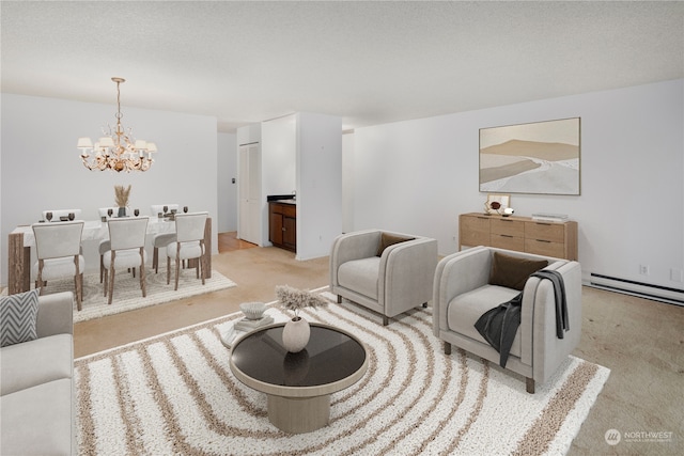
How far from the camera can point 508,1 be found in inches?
90.0

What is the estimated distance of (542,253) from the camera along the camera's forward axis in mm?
4766

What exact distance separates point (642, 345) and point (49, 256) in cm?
552

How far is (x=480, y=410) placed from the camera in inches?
85.4

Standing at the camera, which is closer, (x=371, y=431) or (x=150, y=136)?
(x=371, y=431)

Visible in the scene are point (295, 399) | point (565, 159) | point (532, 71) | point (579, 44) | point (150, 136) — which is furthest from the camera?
point (150, 136)

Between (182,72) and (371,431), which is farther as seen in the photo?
(182,72)

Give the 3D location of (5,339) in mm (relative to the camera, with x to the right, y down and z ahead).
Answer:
(-1895, 627, 2070)

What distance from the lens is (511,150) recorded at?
17.8ft

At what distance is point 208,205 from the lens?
21.3 feet

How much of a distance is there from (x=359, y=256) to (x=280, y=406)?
225 centimetres

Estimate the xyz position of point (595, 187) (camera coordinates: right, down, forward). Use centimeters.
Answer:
(322, -52, 466)

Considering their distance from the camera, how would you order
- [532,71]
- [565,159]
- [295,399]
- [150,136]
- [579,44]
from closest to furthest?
[295,399]
[579,44]
[532,71]
[565,159]
[150,136]

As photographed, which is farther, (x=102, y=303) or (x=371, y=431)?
(x=102, y=303)

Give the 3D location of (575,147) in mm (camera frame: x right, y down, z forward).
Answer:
(3035, -1042, 4773)

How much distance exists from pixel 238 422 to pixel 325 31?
2672 millimetres

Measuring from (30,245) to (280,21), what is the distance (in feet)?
11.6

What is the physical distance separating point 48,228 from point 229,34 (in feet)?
8.71

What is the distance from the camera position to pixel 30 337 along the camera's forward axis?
7.02ft

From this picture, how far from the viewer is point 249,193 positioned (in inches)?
304

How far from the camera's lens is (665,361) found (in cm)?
277

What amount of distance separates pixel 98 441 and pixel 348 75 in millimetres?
3603

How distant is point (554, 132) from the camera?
4957 mm
